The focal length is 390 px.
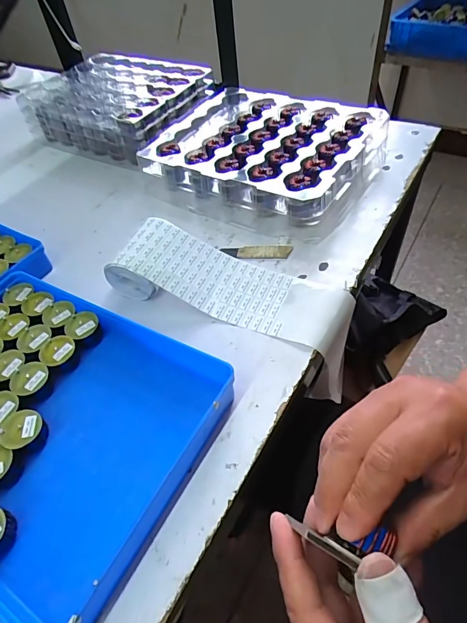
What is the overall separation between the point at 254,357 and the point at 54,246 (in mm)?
348

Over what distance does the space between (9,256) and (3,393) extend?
0.718 ft

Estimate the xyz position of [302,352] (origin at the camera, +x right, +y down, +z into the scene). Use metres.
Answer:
(0.070, 0.042, 0.392)

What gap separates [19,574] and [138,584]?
88 mm

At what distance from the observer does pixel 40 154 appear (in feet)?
2.40

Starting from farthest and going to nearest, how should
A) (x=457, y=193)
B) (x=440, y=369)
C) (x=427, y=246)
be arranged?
1. (x=457, y=193)
2. (x=427, y=246)
3. (x=440, y=369)

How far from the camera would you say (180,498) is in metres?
0.32

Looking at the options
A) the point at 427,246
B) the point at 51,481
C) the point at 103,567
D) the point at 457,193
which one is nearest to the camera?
the point at 103,567

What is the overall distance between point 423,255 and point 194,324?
130.2 cm

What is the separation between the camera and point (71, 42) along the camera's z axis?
841 millimetres

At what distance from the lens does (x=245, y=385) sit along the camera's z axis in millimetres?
375

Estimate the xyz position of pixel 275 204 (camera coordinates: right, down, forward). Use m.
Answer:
(0.056, -0.141, 0.508)

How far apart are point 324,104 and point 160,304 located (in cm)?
42.4

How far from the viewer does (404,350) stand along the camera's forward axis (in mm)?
811

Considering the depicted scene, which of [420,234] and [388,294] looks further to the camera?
[420,234]

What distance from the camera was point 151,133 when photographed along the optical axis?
2.171 ft

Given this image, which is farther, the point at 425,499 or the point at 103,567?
the point at 103,567

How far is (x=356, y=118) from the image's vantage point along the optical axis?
574 mm

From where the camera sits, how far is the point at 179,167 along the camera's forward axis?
55.7 cm

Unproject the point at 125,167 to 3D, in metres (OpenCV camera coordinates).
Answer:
(-0.191, -0.252, 0.677)

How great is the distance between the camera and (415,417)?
0.679 feet

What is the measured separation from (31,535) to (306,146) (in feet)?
1.75

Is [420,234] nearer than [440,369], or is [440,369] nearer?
[440,369]
